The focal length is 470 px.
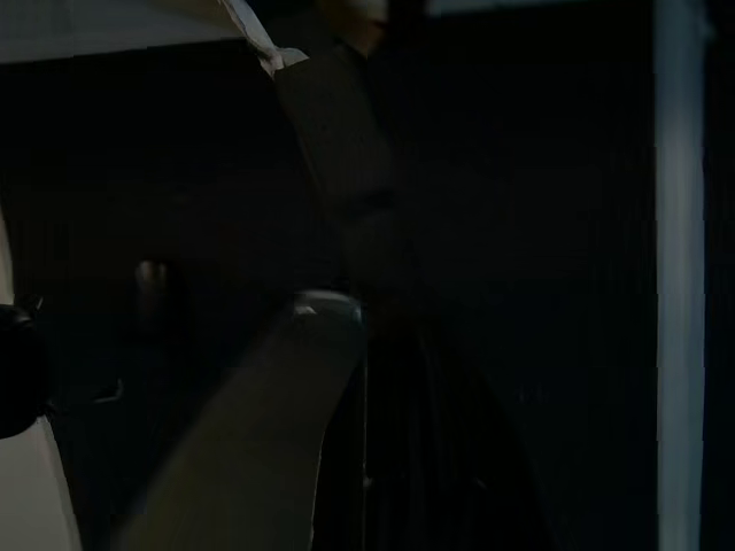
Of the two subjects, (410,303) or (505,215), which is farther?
(505,215)

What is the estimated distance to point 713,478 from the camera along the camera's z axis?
55.2 cm

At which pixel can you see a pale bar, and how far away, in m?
[680,276], 0.532 m

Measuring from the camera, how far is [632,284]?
0.552m

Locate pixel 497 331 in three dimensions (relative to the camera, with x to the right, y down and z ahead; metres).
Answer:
(0.158, 0.076, 0.568)

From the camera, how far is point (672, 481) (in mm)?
565

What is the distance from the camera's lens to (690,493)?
56.3 centimetres

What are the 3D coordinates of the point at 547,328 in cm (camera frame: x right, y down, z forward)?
(21.7, 7.3, 56.3)

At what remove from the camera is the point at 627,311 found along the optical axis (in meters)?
0.555

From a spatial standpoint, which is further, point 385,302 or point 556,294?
point 556,294

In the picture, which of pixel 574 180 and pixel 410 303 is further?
pixel 574 180

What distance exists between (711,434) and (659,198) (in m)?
0.284

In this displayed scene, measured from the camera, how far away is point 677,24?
52.3 centimetres

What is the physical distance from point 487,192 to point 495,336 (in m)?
0.176

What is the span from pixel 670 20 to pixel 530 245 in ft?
0.964

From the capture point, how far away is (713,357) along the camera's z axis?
1.748 feet

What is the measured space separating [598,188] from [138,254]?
580 millimetres

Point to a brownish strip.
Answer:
(327,162)

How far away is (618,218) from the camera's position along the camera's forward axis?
547 mm
